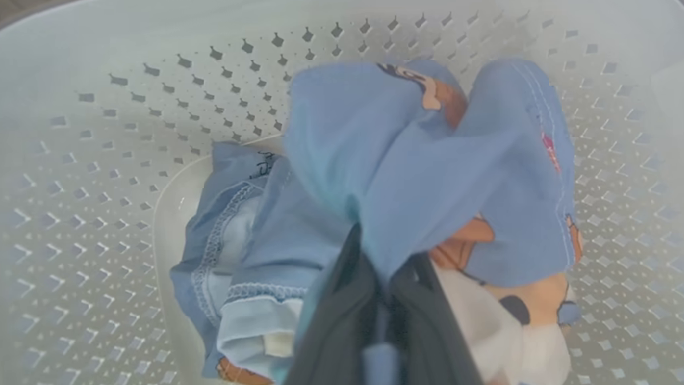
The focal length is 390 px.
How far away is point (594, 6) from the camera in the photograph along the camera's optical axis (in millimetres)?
132

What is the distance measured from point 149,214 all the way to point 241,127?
0.206 ft

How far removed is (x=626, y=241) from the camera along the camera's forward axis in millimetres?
180

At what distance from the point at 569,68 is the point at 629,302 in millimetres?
121

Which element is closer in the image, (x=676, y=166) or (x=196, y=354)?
(x=676, y=166)

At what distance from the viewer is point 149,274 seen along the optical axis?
21.2 cm

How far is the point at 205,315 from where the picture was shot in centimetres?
20.0

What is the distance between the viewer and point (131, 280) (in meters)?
0.202

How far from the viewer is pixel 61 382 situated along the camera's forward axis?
0.158 m

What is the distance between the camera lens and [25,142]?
135 mm

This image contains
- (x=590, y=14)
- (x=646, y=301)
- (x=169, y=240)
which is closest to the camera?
(x=590, y=14)

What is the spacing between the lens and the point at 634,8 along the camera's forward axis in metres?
0.126

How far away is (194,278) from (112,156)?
0.072 metres

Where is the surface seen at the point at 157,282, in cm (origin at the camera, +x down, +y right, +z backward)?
(4.5, -9.2, -21.4)

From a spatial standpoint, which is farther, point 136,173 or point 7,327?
point 136,173

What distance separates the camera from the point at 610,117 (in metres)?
0.164

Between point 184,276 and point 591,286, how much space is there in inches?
8.51

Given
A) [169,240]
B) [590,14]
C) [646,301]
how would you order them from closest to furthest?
[590,14]
[646,301]
[169,240]

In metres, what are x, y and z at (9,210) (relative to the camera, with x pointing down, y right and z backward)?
(0.006, -0.109, -0.141)

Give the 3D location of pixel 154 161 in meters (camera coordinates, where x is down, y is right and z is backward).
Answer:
(-0.015, -0.087, -0.194)

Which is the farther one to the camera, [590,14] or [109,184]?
[109,184]

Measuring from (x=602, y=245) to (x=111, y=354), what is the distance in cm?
23.8
